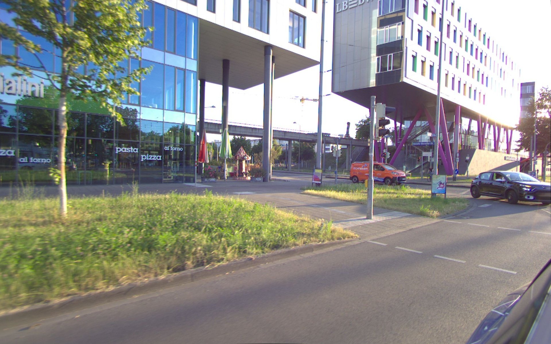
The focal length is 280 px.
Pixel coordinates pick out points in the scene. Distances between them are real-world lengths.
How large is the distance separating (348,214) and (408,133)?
53531 millimetres

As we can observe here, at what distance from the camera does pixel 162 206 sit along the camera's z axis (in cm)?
723

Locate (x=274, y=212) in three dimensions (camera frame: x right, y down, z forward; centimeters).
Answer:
(8, 113, 762)

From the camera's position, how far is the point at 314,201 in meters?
10.5

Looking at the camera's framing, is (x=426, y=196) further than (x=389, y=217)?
Yes

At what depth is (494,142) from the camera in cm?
6566

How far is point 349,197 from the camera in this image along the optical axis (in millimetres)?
11842

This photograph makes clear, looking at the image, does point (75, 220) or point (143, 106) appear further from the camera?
point (143, 106)

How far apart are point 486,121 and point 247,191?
64.7 metres

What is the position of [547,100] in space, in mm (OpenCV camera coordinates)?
(39737, -9511, 41053)

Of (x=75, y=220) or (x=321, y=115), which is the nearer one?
(x=75, y=220)

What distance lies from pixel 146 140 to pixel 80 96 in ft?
37.3

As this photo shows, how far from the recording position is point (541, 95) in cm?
4158

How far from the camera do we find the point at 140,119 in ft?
55.4

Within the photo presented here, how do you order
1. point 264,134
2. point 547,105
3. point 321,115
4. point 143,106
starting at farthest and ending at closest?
1. point 547,105
2. point 264,134
3. point 321,115
4. point 143,106

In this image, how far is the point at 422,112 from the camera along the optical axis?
53801 millimetres

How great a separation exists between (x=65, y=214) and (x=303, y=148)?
65972 millimetres

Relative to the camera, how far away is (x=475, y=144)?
5931 centimetres

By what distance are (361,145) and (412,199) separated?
6949 cm

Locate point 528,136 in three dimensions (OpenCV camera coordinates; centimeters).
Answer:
(3710, -454, 4116)

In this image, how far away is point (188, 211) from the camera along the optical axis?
6.30 m

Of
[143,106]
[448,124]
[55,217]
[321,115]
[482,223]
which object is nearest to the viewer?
[55,217]

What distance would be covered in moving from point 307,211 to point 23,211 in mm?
7140
